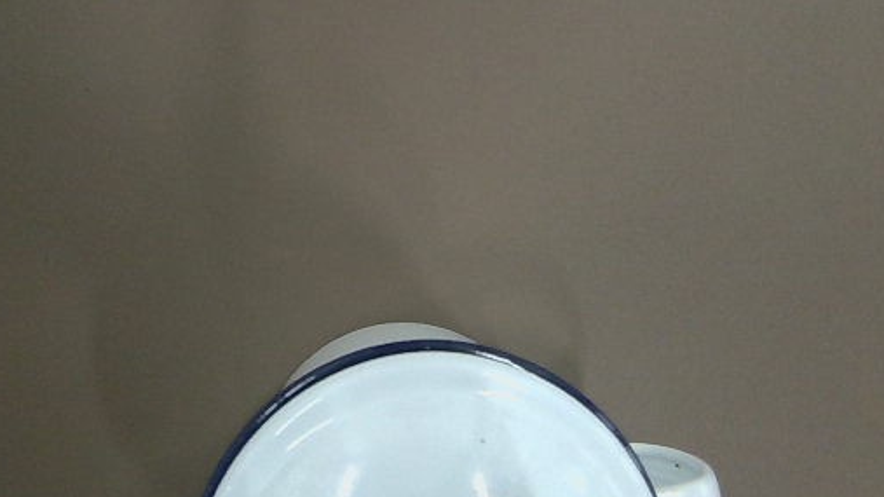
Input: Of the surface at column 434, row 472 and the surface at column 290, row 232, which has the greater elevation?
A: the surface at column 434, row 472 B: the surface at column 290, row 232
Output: A
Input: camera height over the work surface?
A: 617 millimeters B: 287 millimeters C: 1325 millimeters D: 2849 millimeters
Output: B
